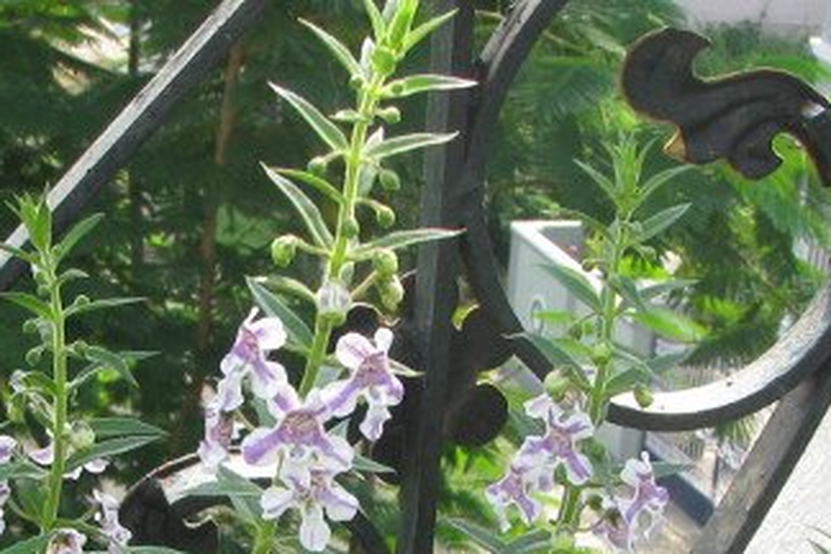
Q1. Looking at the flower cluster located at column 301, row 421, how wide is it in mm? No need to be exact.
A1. 53 mm.

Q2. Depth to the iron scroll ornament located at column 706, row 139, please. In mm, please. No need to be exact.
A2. 1088 mm.

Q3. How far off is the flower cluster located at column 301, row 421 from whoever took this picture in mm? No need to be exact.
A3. 829 mm.

